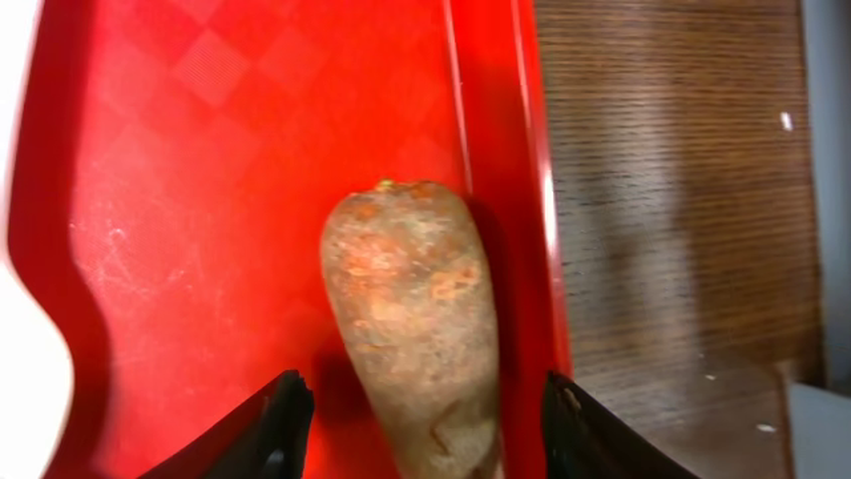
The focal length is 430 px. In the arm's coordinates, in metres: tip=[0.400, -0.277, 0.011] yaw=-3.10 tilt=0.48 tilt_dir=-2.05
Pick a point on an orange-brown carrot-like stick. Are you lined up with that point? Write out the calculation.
Orange-brown carrot-like stick: at (414, 319)
Going straight down, the gripper lands at: (421, 393)
Offset right in the picture ≈ -0.006 m
Offset up in the picture ≈ 0.021 m
Picture right, in the arm's axes = (cos(yaw), sin(yaw)) = (cos(-3.10), sin(-3.10)) = (-0.999, -0.042)
Picture up, in the arm's axes = (-sin(yaw), cos(yaw)) = (0.042, -0.999)
Move = offset right × picture right + offset up × picture up = -0.006 × (-0.999, -0.042) + 0.021 × (0.042, -0.999) = (0.007, -0.021) m
Target = tip + move = (0.400, -0.277) + (0.007, -0.021) = (0.407, -0.298) m
Distance to move = √(0.007² + (-0.021)²) = 0.022 m
Lined up (within 0.02 m)? 0.022 ≥ 0.02, so no
